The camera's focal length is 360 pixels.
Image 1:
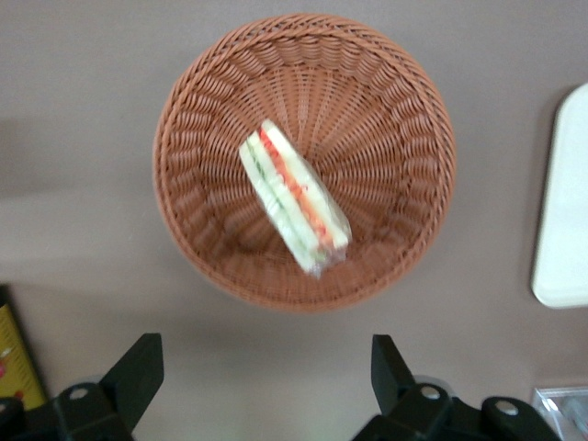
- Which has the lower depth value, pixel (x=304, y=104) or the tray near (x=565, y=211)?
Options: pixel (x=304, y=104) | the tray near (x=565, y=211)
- pixel (x=304, y=104)
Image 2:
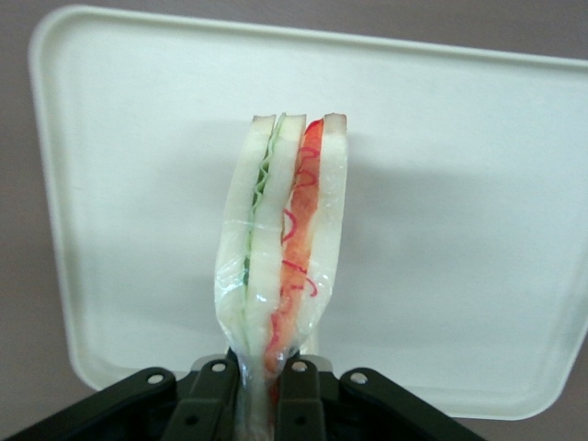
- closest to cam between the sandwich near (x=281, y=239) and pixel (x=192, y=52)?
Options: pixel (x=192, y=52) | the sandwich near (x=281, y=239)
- the sandwich near (x=281, y=239)
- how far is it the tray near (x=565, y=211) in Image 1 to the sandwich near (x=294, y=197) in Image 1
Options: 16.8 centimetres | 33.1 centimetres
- 33.1 centimetres
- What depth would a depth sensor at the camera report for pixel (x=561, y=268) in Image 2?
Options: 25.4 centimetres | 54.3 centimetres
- 25.4 centimetres
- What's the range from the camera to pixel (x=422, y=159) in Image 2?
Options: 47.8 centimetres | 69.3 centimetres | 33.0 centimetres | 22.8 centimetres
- 22.8 centimetres
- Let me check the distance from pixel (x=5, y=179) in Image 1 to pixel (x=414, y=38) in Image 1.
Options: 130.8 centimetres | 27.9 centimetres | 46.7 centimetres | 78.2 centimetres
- 46.7 centimetres
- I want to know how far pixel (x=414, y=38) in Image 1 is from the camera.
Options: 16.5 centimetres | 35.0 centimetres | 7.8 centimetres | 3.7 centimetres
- 35.0 centimetres
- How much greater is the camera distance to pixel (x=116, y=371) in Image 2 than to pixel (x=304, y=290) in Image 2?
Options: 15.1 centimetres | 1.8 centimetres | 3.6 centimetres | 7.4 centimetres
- 15.1 centimetres
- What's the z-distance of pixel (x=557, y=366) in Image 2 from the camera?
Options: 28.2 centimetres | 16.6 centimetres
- 28.2 centimetres
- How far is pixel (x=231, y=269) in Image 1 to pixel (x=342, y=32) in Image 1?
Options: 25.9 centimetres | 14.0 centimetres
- 25.9 centimetres
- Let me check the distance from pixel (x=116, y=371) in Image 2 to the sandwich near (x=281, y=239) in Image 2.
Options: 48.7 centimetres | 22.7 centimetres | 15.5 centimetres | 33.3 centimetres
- 22.7 centimetres
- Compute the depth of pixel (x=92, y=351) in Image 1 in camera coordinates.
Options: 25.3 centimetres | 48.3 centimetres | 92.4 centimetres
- 48.3 centimetres
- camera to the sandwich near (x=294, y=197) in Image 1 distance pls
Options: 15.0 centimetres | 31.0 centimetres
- 31.0 centimetres
